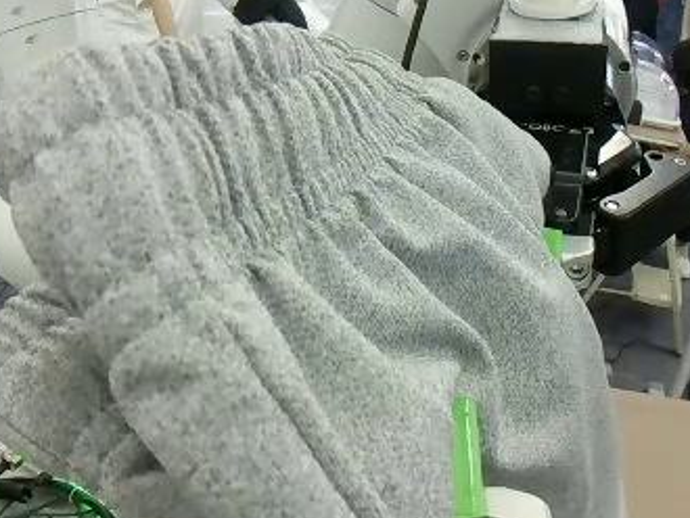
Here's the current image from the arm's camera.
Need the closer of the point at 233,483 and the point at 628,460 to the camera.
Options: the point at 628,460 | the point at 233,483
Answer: the point at 233,483
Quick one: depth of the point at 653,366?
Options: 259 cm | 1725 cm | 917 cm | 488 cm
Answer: 259 cm
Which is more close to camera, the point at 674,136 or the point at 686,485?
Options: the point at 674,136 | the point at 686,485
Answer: the point at 686,485
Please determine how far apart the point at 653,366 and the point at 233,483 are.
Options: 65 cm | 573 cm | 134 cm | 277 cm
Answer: 277 cm
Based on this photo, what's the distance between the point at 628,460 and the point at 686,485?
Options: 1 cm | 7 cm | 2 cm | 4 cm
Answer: 7 cm
